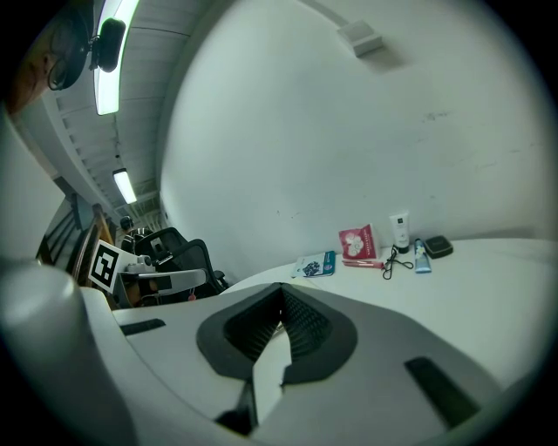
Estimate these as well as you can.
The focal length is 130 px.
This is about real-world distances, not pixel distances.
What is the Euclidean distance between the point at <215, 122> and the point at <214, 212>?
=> ~574mm
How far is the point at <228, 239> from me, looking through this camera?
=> ~898mm
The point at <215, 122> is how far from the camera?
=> ~544mm
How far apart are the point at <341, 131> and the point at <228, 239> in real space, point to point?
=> ~886mm
